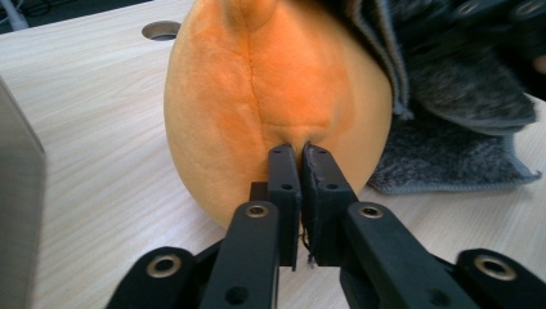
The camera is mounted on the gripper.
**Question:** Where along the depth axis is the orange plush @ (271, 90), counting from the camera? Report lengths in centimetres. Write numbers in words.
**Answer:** Ten centimetres.

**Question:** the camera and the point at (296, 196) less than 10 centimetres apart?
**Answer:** Yes.

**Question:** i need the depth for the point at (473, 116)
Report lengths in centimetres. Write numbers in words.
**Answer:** Sixteen centimetres.

